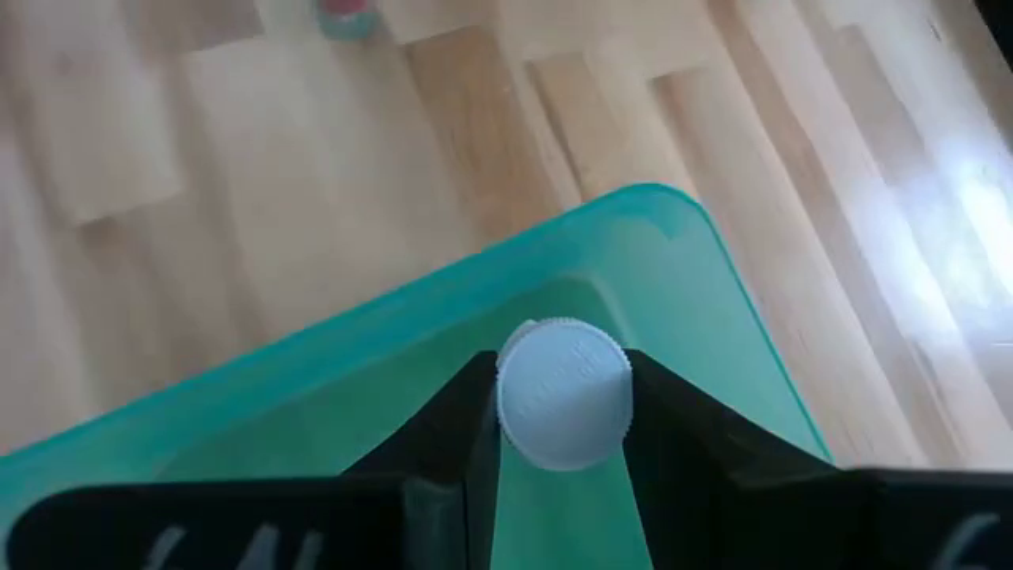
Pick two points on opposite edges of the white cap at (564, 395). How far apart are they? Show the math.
True size ≈ 2.7 cm
Endpoints: (564, 317), (564, 471)
Size in pixels = 471 − 317 = 154 px
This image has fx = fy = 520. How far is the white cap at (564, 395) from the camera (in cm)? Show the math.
Distance = focal length × true size ÷ size in pixels = 520 × 2.7 ÷ 154 = 9.1 cm
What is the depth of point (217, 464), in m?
0.162
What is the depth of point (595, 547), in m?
0.177
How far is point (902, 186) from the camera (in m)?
0.224
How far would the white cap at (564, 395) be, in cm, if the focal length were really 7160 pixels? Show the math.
Distance = focal length × true size ÷ size in pixels = 7160 × 2.7 ÷ 154 = 125.5 cm
